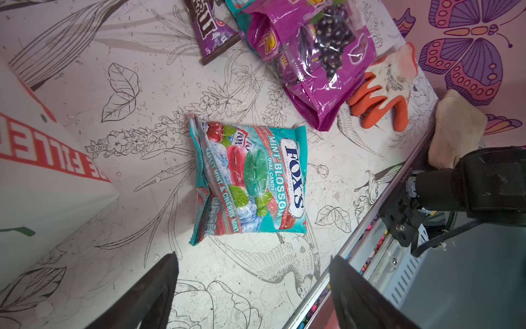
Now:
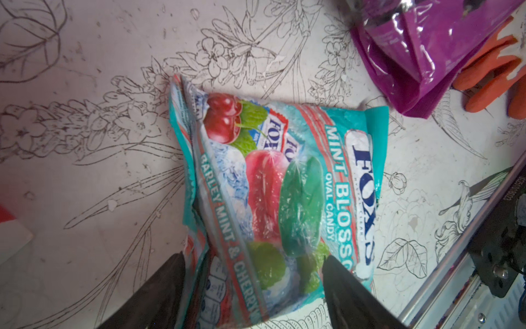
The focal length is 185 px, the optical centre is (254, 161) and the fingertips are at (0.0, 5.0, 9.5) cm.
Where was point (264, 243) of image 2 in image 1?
[237, 186]
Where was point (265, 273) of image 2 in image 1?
[238, 200]
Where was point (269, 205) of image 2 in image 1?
[238, 169]
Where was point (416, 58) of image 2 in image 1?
[312, 101]
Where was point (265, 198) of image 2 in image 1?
[236, 166]
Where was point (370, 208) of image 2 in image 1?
[297, 178]
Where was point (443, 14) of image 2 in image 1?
[319, 81]
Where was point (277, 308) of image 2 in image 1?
[245, 220]
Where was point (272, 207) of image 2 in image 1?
[240, 170]
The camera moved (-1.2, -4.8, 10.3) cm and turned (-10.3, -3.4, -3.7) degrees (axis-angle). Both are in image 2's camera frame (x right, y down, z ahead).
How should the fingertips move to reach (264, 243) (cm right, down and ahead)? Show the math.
Same point in image 1: (237, 186)
Lens distortion: small
With the camera's turn undone = (237, 186) rotated by (10.3, 3.4, 3.7) degrees = (248, 152)
Shift in y = 152 - 243 = -91 px
Pixels from centre = 152 - 161 = -9 px
Depth = (focal length * move down - pixels from centre * move ahead) / shift = (185 * (-4.8) - (-9) * 10.3) / (-91) = (-888 - (-92.7)) / (-91) = -795.3 / (-91) = 8.7 cm
Right of the camera: about 0.5 cm
Down from the camera: about 3.7 cm
From the fingertips = (right, down, depth) - fingertips = (0.5, 3.7, 8.7) - (0.0, 5.0, 9.5) = (0.5, -1.3, -0.8) cm
Between the fingers? maybe
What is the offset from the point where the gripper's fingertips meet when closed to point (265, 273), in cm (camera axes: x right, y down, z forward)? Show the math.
Same point in image 1: (238, 200)
Lens distortion: small
With the camera's turn undone = (238, 200) rotated by (10.3, 3.4, 3.7) degrees = (248, 165)
Shift in y = 165 - 273 = -108 px
Pixels from centre = 165 - 161 = 4 px
Depth = (focal length * move down - pixels from centre * move ahead) / shift = (185 * (-4.8) - 4 * 10.3) / (-108) = (-888 - 41.2) / (-108) = -929.2 / (-108) = 8.6 cm
Right of the camera: about 0.5 cm
Down from the camera: about 4.9 cm
From the fingertips = (right, down, depth) - fingertips = (0.5, 4.9, 8.6) - (0.0, 5.0, 9.5) = (0.5, -0.1, -0.9) cm
Between the fingers? yes
